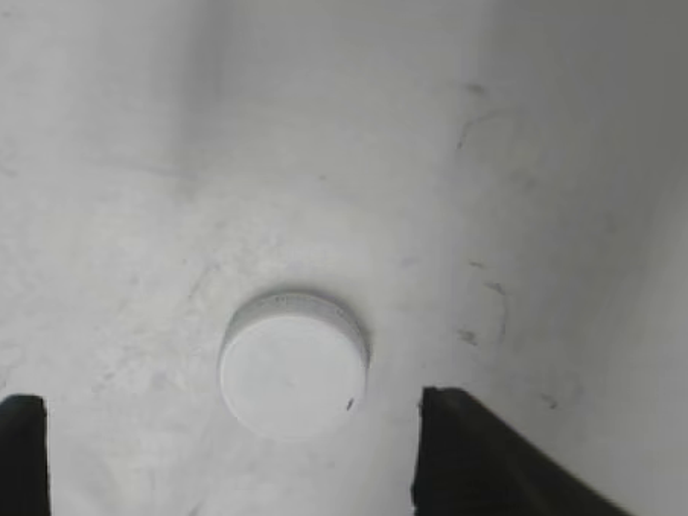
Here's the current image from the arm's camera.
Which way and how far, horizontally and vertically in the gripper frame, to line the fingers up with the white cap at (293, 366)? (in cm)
Right by 1.7cm / down by 2.5cm.
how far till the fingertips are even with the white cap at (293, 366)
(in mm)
68mm.
